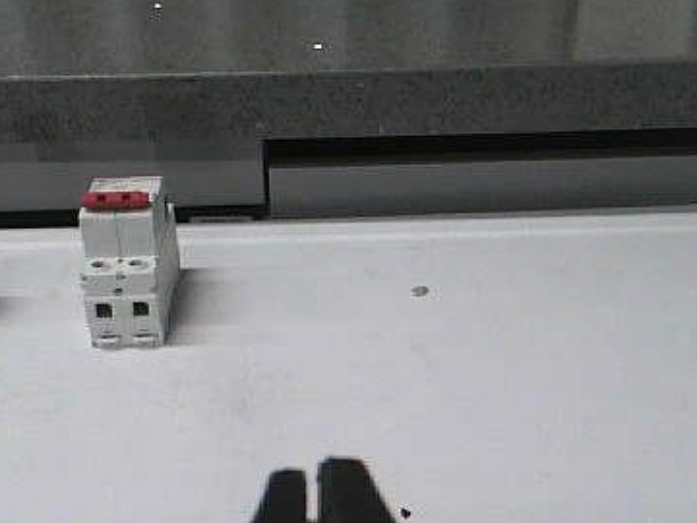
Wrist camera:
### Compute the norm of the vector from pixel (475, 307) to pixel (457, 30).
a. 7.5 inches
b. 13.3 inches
a

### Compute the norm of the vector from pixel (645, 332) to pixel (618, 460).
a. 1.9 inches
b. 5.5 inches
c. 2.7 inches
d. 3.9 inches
d

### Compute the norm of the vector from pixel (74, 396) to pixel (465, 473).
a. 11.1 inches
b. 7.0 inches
b

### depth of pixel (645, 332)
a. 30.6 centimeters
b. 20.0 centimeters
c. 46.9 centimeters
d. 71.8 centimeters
c

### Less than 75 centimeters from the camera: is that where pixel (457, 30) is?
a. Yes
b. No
a

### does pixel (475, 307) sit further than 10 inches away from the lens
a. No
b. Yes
b

